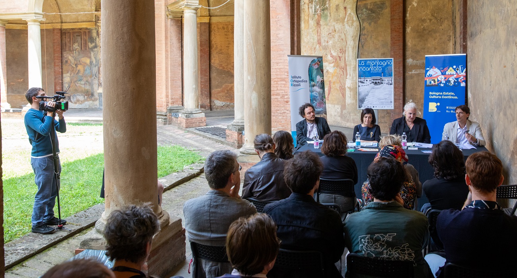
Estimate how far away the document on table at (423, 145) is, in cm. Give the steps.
Opposite edges: (415, 144), (432, 146)
True size ≈ 23.9 cm
Size in pixels = sqrt((432 - 415)^2 + (146 - 144)^2) = 17 px
Focal length ≈ 440 px
Depth = focal length * true size / size in pixels = 440 * 23.9 / 17 = 618.6 cm
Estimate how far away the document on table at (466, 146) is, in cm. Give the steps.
Opposite edges: (456, 144), (476, 148)
True size ≈ 27.1 cm
Size in pixels = sqrt((476 - 456)^2 + (148 - 144)^2) = 20 px
Depth = focal length * true size / size in pixels = 440 * 27.1 / 20 = 596.2 cm
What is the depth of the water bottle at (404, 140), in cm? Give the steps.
Opposite edges: (404, 132), (404, 148)
True size ≈ 23.2 cm
Size in pixels = 148 - 132 = 16 px
Depth = focal length * true size / size in pixels = 440 * 23.2 / 16 = 638.0 cm
